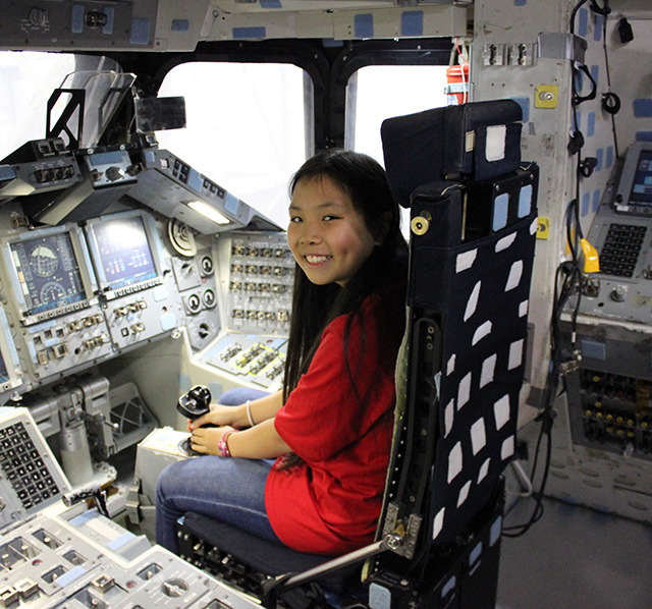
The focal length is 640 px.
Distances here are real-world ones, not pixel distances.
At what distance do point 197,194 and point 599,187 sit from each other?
6.72ft

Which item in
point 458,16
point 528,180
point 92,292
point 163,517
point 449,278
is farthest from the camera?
point 92,292

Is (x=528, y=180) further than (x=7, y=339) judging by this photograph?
No

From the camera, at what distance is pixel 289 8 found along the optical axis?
9.75 ft

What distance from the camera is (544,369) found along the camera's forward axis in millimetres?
2902

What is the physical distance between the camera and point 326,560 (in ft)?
5.91

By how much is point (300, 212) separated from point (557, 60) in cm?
142

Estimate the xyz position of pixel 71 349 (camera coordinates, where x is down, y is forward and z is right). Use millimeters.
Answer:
(229, 3240, -1286)

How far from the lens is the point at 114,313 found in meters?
3.44

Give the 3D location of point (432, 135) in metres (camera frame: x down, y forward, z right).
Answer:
(-0.37, 1.40, 0.23)

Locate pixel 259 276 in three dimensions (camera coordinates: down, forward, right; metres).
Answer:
(-0.18, 4.03, -0.42)

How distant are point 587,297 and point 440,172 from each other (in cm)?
171

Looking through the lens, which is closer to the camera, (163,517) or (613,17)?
(163,517)

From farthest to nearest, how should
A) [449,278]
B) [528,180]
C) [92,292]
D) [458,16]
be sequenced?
[92,292] > [458,16] > [528,180] > [449,278]

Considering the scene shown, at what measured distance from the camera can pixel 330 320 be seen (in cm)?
179

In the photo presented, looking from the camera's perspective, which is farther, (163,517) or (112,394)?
(112,394)

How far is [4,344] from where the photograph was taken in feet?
9.74

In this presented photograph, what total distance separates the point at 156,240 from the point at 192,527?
209 centimetres

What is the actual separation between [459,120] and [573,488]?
252 cm

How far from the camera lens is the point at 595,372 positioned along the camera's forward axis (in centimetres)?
291

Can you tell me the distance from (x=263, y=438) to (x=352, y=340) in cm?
55

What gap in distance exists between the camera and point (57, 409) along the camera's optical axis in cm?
334

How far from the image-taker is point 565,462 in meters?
3.22
